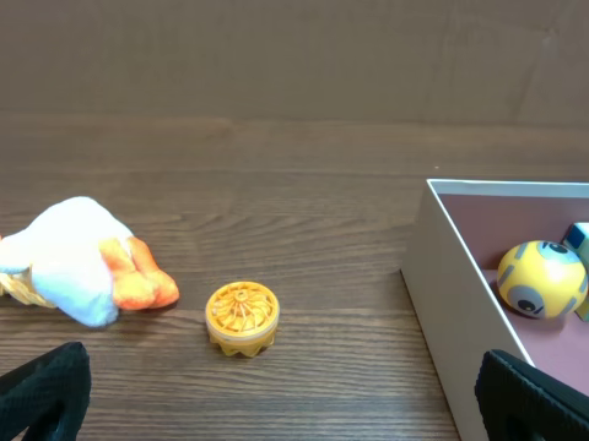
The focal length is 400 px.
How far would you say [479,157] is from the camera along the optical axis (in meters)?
0.535

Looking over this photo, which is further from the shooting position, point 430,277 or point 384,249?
point 384,249

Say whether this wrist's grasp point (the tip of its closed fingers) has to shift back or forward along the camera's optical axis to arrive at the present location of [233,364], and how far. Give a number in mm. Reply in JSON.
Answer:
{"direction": "forward", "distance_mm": 172}

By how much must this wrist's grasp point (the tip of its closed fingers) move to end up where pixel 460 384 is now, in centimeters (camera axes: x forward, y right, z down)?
(14.0, 10.1, 6.3)

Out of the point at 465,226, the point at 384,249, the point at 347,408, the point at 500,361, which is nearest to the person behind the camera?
the point at 500,361

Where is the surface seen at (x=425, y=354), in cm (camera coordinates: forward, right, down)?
(28.3, 9.2, 9.5)

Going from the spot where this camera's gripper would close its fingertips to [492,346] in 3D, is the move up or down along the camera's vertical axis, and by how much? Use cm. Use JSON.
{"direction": "down", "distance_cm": 2.9}

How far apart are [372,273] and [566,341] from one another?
0.150 metres

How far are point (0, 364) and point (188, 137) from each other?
0.353 m

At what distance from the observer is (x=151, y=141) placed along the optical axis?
52.5 cm

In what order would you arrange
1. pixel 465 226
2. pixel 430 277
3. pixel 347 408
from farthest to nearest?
pixel 465 226 > pixel 430 277 > pixel 347 408

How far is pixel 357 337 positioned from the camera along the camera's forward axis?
291 mm

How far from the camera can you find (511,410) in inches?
3.25

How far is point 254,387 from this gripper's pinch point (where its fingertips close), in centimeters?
17.8

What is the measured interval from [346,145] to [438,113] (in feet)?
0.570

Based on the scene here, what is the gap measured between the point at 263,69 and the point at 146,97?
0.578ft

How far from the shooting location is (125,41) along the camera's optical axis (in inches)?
20.84

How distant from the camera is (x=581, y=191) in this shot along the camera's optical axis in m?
0.310

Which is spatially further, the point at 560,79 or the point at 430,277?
the point at 560,79

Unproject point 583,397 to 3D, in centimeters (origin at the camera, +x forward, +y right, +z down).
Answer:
(7.0, 5.1, 3.1)

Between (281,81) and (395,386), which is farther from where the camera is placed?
(281,81)

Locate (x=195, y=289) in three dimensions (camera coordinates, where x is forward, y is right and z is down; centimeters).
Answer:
(31.9, -8.0, 5.6)

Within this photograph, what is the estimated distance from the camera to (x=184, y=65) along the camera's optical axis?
553mm

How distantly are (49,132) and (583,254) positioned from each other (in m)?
0.615

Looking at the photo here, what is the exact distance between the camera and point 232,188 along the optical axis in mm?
443

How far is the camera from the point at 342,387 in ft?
0.849

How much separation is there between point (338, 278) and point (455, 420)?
0.135m
